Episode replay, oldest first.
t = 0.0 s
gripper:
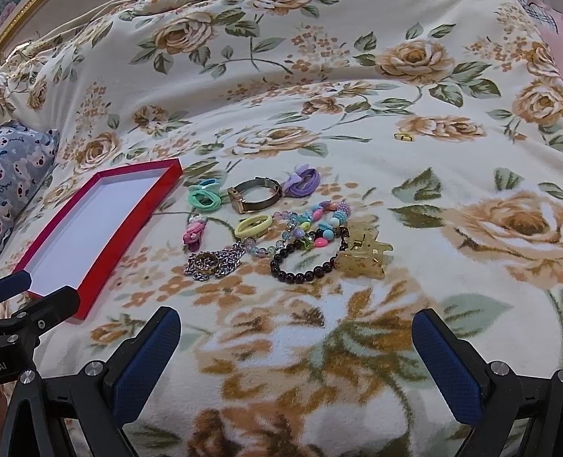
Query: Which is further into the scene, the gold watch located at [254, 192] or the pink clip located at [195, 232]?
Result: gold watch
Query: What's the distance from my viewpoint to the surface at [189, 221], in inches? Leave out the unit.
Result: 12.1
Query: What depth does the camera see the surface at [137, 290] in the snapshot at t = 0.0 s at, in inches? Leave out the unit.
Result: 9.0
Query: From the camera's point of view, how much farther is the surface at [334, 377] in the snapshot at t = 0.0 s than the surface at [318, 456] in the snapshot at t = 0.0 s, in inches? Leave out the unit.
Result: 1.2
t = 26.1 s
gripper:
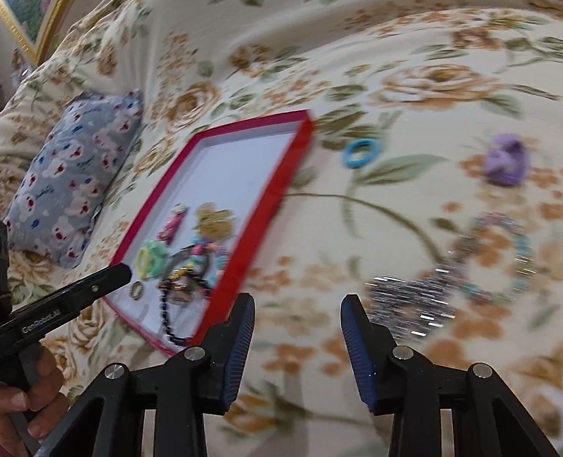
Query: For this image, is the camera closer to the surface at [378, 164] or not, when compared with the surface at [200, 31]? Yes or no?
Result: Yes.
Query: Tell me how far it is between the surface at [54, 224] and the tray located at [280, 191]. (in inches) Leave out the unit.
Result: 23.0
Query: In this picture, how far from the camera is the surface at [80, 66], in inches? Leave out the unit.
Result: 25.1
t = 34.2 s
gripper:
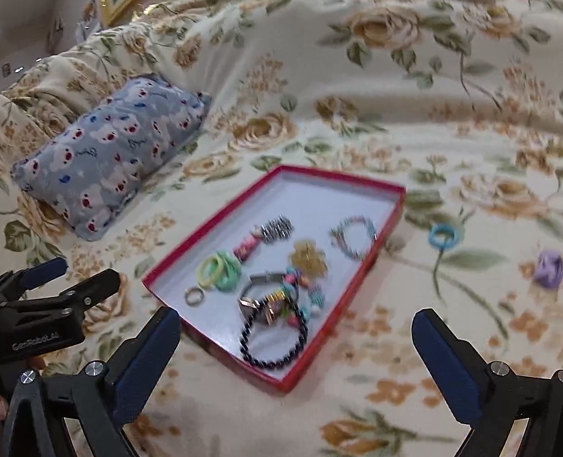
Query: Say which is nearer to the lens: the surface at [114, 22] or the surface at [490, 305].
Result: surface at [490, 305]
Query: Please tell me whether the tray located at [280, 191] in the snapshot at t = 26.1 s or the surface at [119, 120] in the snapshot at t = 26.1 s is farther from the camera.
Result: surface at [119, 120] in the snapshot at t = 26.1 s
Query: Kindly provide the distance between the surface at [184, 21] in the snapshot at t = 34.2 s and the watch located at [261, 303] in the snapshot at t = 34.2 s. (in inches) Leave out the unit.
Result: 39.3
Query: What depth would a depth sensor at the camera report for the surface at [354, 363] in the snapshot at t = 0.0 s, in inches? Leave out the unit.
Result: 5.5
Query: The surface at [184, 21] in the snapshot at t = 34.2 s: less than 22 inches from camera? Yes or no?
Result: No.
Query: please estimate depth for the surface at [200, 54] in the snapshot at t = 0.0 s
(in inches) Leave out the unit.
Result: 21.6
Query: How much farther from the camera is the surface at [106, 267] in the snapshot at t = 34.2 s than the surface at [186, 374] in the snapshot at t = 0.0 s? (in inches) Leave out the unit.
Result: 10.1
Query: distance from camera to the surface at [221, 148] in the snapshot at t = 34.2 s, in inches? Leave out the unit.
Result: 26.1
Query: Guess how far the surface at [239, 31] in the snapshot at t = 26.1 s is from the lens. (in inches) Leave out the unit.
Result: 18.2
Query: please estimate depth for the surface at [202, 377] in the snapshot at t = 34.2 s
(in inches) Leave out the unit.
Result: 8.0
